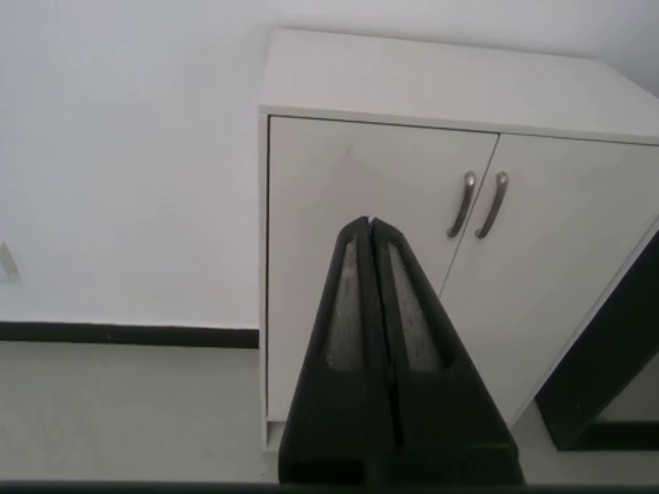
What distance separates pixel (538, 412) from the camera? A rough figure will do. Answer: 111cm.
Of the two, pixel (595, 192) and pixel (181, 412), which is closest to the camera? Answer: Pixel (595, 192) sits closer.
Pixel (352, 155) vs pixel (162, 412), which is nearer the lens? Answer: pixel (352, 155)
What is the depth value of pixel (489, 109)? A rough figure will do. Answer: It's about 51cm away.
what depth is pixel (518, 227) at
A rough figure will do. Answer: I'd say 58cm.
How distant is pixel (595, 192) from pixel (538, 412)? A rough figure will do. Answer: Approximately 76cm.
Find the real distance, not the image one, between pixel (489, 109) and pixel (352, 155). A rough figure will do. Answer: Estimated: 17cm.
